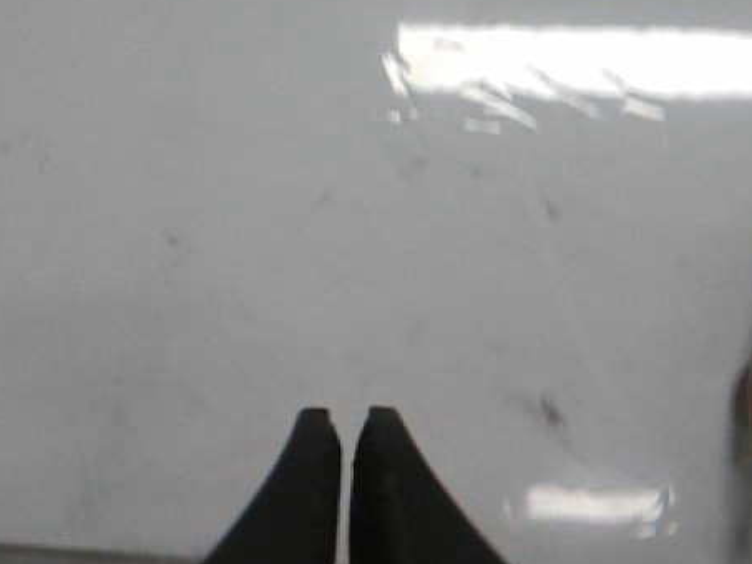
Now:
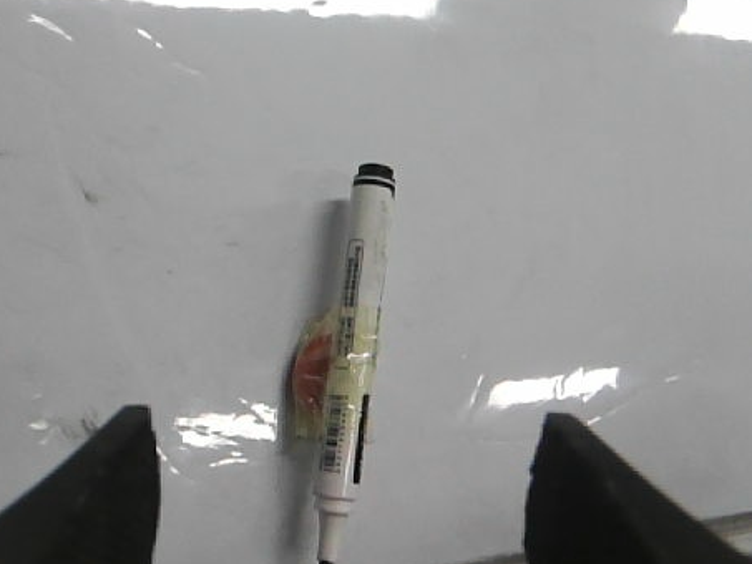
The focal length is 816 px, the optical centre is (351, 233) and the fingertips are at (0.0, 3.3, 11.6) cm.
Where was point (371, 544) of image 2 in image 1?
out of view
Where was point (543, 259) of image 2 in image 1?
out of view
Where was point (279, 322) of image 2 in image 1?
[730, 339]
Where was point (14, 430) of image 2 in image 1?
[486, 398]
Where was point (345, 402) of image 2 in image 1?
out of view
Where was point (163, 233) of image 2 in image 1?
[617, 245]
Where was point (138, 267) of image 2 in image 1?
[593, 274]
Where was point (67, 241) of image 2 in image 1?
[532, 247]
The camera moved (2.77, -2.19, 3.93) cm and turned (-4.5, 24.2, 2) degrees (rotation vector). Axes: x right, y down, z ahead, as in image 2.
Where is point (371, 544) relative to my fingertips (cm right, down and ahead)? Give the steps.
In image 1: out of view, so can't triangulate
Depth: about 28.8 cm
Right of the camera = (x - centre x) * depth / focal length = (371 - 351) * 28.8 / 816 = 0.7 cm
Down from the camera = (y - centre y) * depth / focal length = (544 - 233) * 28.8 / 816 = 11.0 cm
From the fingertips = (right, down, depth) - fingertips = (0.7, 11.0, 28.8) - (0.0, 3.3, 11.6) = (0.7, 7.7, 17.2) cm
Would the fingertips close on that exact spot? no
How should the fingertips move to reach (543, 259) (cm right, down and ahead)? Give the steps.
In image 1: out of view, so can't triangulate
Depth: about 33.7 cm
Right of the camera = (x - centre x) * depth / focal length = (543 - 351) * 33.7 / 816 = 7.9 cm
Down from the camera = (y - centre y) * depth / focal length = (259 - 233) * 33.7 / 816 = 1.1 cm
From the fingertips = (right, down, depth) - fingertips = (7.9, 1.1, 33.7) - (0.0, 3.3, 11.6) = (7.9, -2.2, 22.1) cm
Would the fingertips close on that exact spot? no
